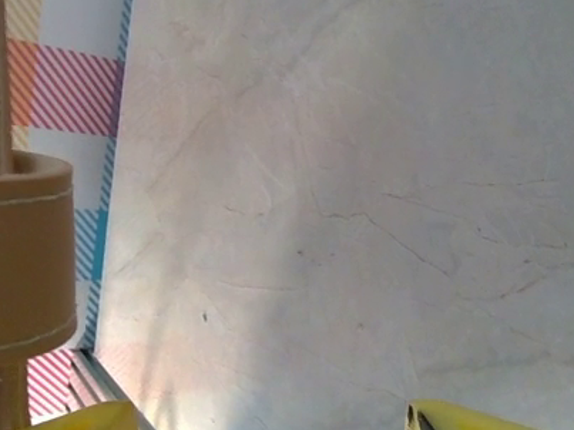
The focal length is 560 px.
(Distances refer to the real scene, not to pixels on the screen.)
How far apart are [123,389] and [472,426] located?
0.519 metres

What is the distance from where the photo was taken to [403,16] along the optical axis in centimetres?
28.4

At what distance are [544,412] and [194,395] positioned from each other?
283 millimetres

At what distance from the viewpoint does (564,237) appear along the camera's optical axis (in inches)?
8.55

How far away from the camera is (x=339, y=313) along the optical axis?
311mm

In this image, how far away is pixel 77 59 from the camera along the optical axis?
1.933 ft

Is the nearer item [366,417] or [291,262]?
[366,417]

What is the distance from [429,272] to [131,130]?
37.6 cm

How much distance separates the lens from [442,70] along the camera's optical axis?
0.865 feet

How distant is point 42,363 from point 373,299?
0.512 m

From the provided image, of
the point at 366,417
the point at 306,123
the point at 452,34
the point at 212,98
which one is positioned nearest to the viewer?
the point at 452,34

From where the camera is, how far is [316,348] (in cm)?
32.5

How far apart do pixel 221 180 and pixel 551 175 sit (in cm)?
24.4

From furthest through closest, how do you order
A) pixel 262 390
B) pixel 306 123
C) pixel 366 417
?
1. pixel 262 390
2. pixel 306 123
3. pixel 366 417

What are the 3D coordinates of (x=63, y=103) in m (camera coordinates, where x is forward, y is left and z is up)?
(0.589, 0.240, 0.120)

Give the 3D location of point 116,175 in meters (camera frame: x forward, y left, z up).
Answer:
(0.580, 0.180, 0.041)

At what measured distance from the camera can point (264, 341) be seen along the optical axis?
365 mm

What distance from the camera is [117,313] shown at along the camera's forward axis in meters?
0.563

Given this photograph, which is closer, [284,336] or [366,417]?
[366,417]

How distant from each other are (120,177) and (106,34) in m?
0.163

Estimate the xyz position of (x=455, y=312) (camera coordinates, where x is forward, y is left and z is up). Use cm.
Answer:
(25.4, -7.5, -4.4)

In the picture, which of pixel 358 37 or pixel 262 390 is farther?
pixel 262 390

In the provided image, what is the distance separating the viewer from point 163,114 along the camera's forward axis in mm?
494
